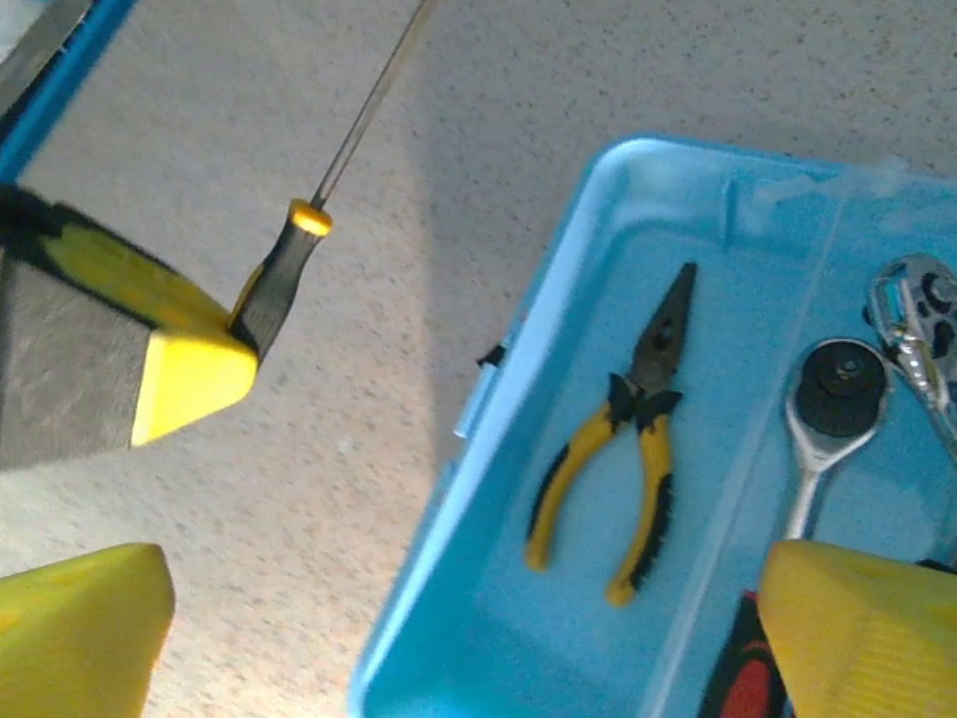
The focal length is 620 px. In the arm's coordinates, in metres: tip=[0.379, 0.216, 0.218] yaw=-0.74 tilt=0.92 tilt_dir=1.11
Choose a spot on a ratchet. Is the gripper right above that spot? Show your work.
Ratchet: at (831, 395)
Where the gripper would land: (619, 596)
Offset right in the image ≈ 0.079 m
Offset up in the image ≈ 0.054 m
Image right, in the arm's axes = (cos(yaw), sin(yaw)) = (cos(-0.74), sin(-0.74)) = (0.738, -0.674)
Image up, in the arm's axes = (-sin(yaw), cos(yaw)) = (0.674, 0.738)
Move = offset right × image right + offset up × image up = 0.079 × (0.738, -0.674) + 0.054 × (0.674, 0.738) = (0.095, -0.013) m
New position = tip + move = (0.379, 0.216) + (0.095, -0.013) = (0.474, 0.203) m
Distance to move = √(0.095² + (-0.013)²) = 0.096 m
Lined up (within 0.02 m)? 0.096 ≥ 0.02, so no
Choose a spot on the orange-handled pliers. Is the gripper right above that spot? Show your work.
Orange-handled pliers: at (656, 453)
Where the gripper would land: (619, 596)
Offset right in the image ≈ 0.022 m
Offset up in the image ≈ 0.058 m
Image right, in the arm's axes = (cos(yaw), sin(yaw)) = (cos(-0.74), sin(-0.74)) = (0.738, -0.674)
Image up, in the arm's axes = (-sin(yaw), cos(yaw)) = (0.674, 0.738)
Move = offset right × image right + offset up × image up = 0.022 × (0.738, -0.674) + 0.058 × (0.674, 0.738) = (0.055, 0.028) m
New position = tip + move = (0.379, 0.216) + (0.055, 0.028) = (0.434, 0.244) m
Distance to move = √(0.055² + 0.028²) = 0.062 m
Lined up (within 0.02 m)? 0.062 ≥ 0.02, so no
